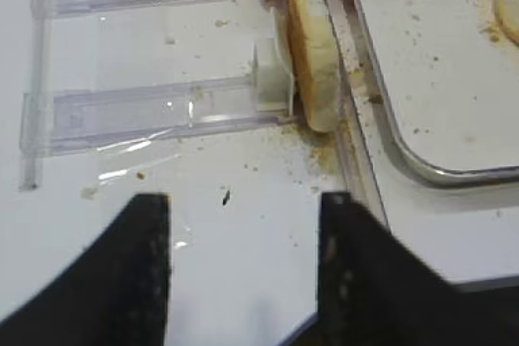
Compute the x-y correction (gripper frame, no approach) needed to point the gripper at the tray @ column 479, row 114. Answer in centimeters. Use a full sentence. The in-plane displacement from the gripper axis to the tray @ column 479, row 114 amounts to 13.6 cm right and 8.0 cm down.
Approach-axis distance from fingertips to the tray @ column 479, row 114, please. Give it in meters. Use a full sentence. In the pointing direction, the distance still to close between the jaws and the tray @ column 479, row 114 is 0.237 m.
